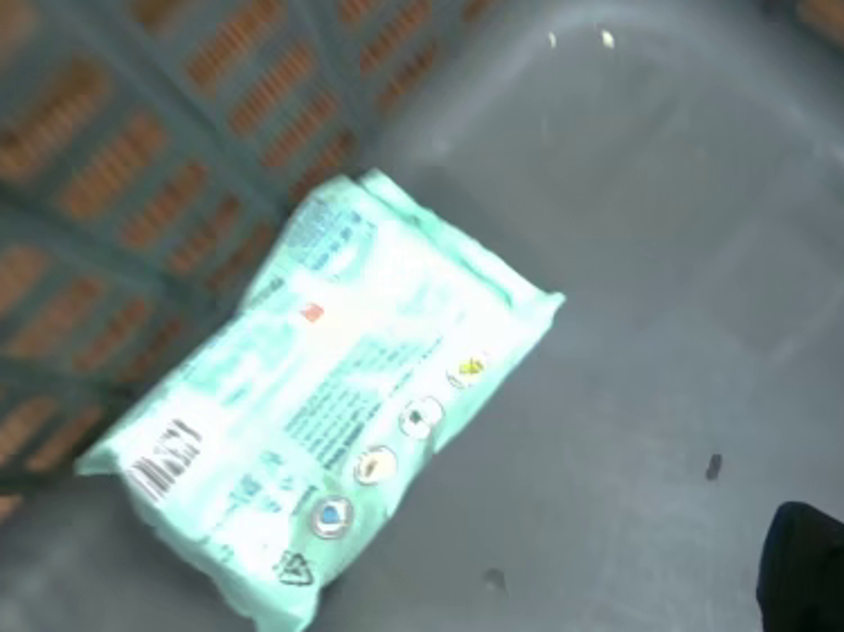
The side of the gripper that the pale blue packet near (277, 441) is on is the left.
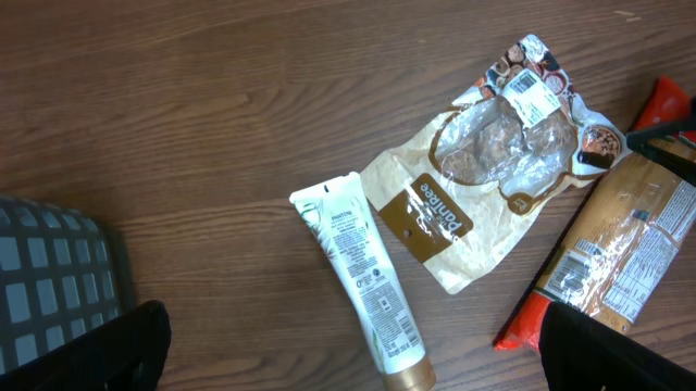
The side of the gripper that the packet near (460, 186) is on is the right.
